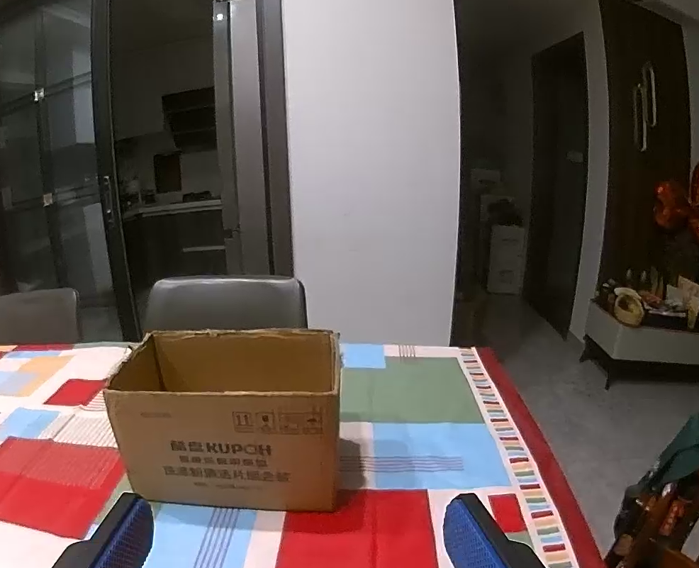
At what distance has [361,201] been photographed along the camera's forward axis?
1528mm

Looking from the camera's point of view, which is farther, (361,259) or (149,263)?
(149,263)

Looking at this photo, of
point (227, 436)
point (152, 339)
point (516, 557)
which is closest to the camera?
point (516, 557)

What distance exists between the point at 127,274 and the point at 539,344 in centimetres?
243.9

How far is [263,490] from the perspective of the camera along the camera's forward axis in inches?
15.89

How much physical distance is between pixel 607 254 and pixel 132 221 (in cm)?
357.2

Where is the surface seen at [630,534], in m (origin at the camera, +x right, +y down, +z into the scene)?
(0.440, 0.338, 0.477)

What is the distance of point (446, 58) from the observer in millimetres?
1375

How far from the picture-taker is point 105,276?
1.73 metres

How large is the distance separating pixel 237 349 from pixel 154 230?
342.1 centimetres

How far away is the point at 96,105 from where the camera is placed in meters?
1.49

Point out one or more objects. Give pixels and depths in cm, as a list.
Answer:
- box (227,448): 38.6 cm

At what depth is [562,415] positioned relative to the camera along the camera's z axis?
1867 millimetres

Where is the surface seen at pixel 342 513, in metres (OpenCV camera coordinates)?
(-0.004, 0.240, 0.418)

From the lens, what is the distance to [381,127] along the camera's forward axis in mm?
1453

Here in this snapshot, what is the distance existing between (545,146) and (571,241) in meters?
0.86

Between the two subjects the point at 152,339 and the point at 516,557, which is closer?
the point at 516,557

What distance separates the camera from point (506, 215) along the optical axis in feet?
11.72
